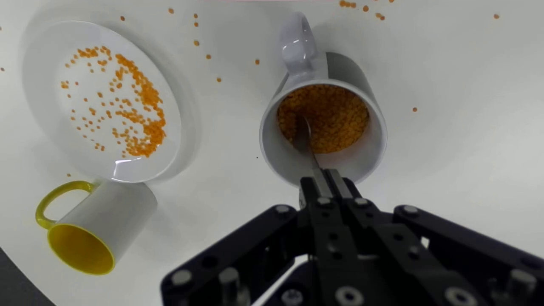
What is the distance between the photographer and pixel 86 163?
392mm

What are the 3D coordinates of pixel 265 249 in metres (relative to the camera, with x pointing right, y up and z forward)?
(-0.002, -0.031, 0.102)

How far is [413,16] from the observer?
0.25 m

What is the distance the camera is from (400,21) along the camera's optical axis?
0.26 metres

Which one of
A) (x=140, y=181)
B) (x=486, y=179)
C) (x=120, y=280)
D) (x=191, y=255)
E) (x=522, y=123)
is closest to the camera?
(x=522, y=123)

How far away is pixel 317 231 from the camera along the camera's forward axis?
104mm

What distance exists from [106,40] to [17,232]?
1.328 feet

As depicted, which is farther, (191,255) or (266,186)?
(191,255)

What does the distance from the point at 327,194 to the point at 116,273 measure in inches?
19.79

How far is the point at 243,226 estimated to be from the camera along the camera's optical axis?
0.362ft

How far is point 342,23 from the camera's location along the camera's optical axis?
26.3 centimetres

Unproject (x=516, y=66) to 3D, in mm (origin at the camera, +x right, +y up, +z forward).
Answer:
(204, 73, 259)

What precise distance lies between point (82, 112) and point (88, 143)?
0.135 ft

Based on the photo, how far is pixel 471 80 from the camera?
0.27m

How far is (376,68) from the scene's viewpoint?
27.7cm

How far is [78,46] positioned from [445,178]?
0.40 meters

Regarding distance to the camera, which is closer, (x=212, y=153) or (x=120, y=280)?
(x=212, y=153)
